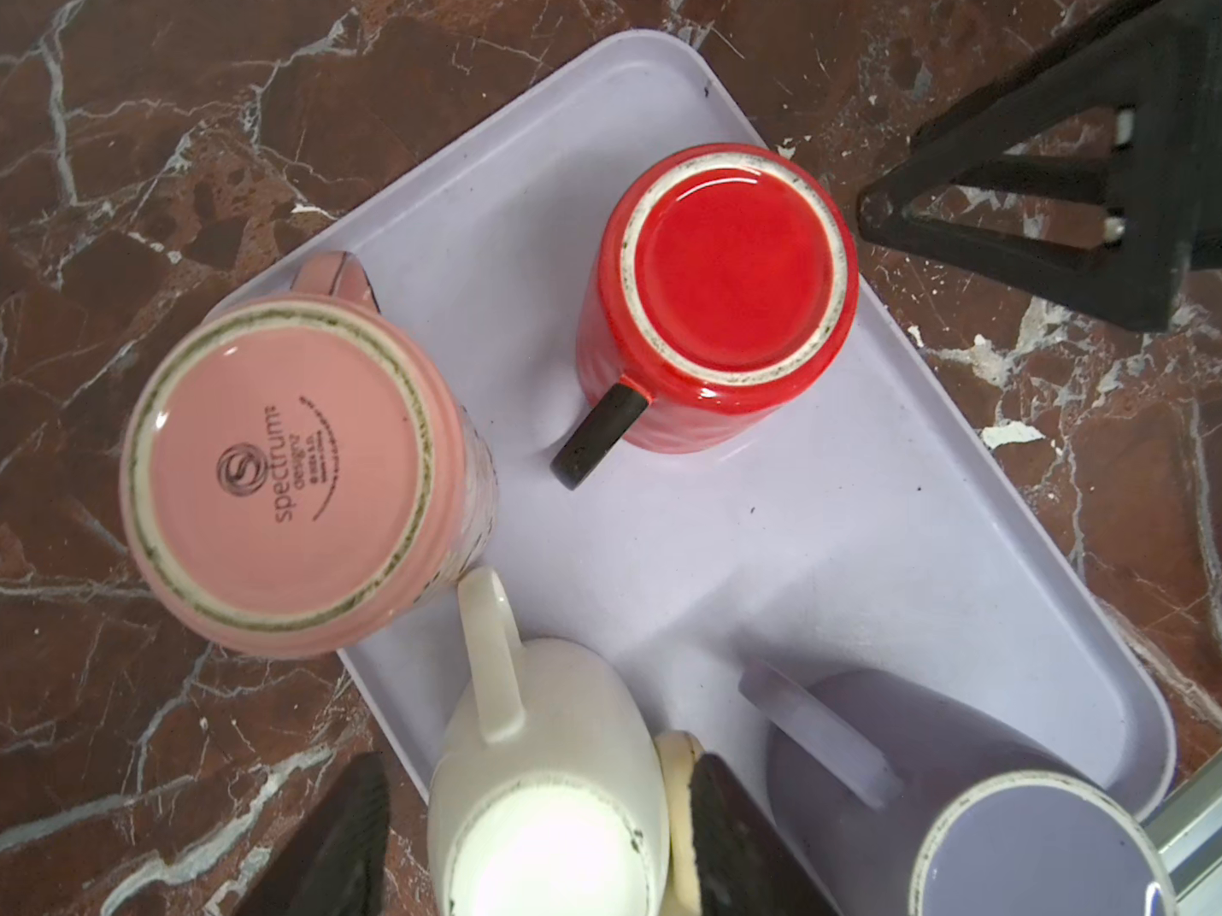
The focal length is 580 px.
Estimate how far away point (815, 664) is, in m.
0.248
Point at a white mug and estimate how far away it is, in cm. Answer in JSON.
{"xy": [546, 786], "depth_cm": 14.5}
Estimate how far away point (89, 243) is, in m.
0.270
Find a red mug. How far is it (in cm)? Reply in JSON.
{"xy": [723, 287], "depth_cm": 17.8}
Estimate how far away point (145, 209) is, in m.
0.272
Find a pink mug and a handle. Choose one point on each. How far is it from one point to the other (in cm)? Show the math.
Pink mug: at (307, 461), depth ≈ 14.4 cm
Handle: at (484, 604), depth ≈ 20.0 cm
Offset across the image ≈ 6.0 cm
Depth offset = 20.0 − 14.4 = 5.6 cm
Distance = √(offset across the image² + depth offset²) = √(6.0² + 5.6²) = 8.2 cm
